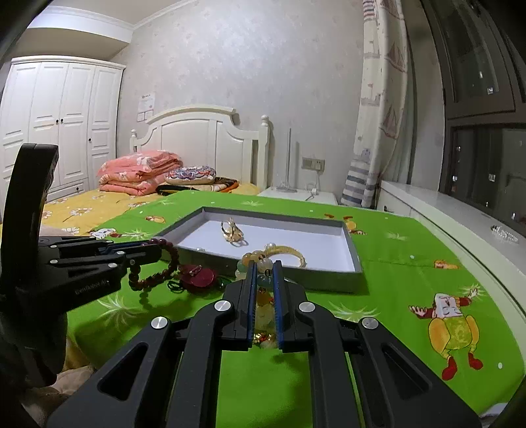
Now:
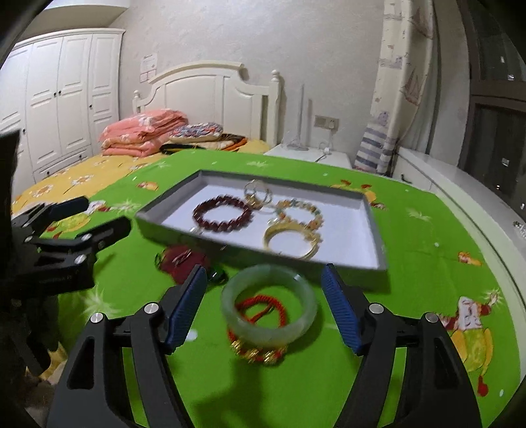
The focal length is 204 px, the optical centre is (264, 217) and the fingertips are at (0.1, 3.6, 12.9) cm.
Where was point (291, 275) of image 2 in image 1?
[285, 279]
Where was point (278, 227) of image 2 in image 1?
[273, 250]
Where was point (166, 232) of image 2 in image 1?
[183, 251]
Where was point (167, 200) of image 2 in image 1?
[178, 229]
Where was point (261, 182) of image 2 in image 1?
[256, 217]
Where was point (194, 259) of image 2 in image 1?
[205, 272]
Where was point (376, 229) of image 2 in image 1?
[353, 246]
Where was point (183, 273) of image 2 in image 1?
[199, 282]
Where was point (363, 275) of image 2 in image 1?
[342, 279]
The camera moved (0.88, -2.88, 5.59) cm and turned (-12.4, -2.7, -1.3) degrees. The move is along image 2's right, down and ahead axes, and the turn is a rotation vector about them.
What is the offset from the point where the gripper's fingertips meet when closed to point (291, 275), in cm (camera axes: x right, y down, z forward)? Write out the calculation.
Same point in image 1: (285, 279)
Lens distortion: small
With the camera's turn undone = (285, 279) rotated by (12.4, 2.7, 1.3) degrees = (293, 234)
Parallax in y = 234 − 275 = -41 px
Pixels from centre = 234 − 217 = 17 px
Depth = (focal length × move down − pixels from centre × move ahead) / parallax = (204 × (-2.88) − 17 × 5.59) / (-41) = (-587.52 − 95.03) / (-41) = -682.55 / (-41) = 16.6 cm
Right of the camera ≈ 2.3 cm
Down from the camera ≈ 4.9 cm
From the fingertips = (right, down, depth) − fingertips = (2.3, 4.9, 16.6) − (0.1, 3.6, 12.9) = (2.2, 1.3, 3.7) cm
Between the fingers? no
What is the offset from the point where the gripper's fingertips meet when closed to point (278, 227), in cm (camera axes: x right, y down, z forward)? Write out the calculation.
Same point in image 1: (273, 250)
Lens distortion: small
With the camera's turn undone = (273, 250) rotated by (12.4, 2.7, 1.3) degrees = (282, 206)
Parallax in y = 206 − 227 = -21 px
Pixels from centre = 206 − 217 = -11 px
Depth = (focal length × move down − pixels from centre × move ahead) / parallax = (204 × (-2.88) − (-11) × 5.59) / (-21) = (-587.52 − (-61.49)) / (-21) = -526.03 / (-21) = 25.0 cm
Right of the camera = (x − centre x) × depth / focal length = (278 − 264) × 25.0 / 204 = 1.7 cm
Down from the camera = (y − centre y) × depth / focal length = (227 − 217) × 25.0 / 204 = 1.2 cm
From the fingertips = (right, down, depth) − fingertips = (1.7, 1.2, 25.0) − (0.1, 3.6, 12.9) = (1.6, -2.4, 12.1) cm
Between the fingers? no
